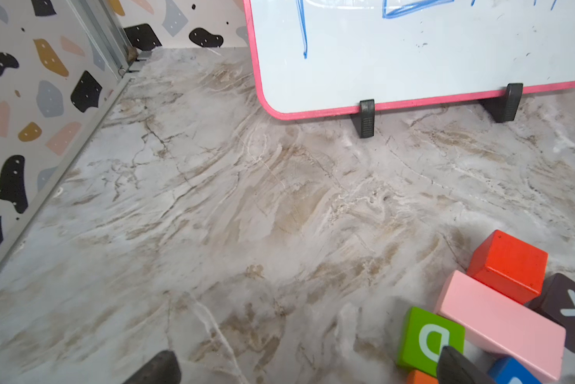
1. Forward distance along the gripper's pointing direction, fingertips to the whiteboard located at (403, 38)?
around 7.9 inches
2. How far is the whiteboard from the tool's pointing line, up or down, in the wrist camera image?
4.4 inches up
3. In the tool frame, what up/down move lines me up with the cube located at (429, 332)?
1.1 inches down
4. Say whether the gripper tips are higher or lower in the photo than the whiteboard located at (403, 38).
lower
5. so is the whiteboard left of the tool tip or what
no
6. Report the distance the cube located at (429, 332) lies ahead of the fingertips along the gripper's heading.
around 1.5 inches
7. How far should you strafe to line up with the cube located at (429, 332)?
2.6 inches right
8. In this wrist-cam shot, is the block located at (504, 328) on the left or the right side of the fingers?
right
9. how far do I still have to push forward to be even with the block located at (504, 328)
around 1.5 inches
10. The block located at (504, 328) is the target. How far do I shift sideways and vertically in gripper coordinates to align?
4.2 inches right, 1.1 inches down
